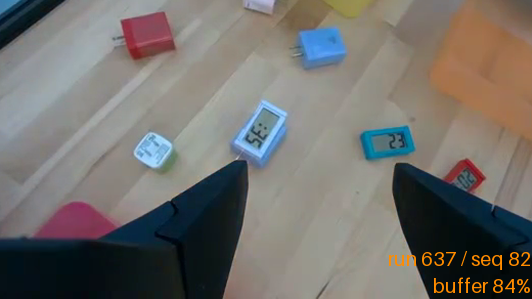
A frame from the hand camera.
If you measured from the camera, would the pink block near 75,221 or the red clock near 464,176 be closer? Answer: The pink block sits closer.
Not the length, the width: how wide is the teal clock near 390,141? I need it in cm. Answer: Around 3.6 cm across.
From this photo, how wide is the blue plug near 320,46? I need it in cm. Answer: Somewhere near 6.1 cm.
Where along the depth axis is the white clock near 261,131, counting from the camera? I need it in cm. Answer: The depth is 37.4 cm.
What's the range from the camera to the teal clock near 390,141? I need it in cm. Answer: The depth is 42.2 cm.
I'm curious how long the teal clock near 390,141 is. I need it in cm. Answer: Looks like 6.6 cm.
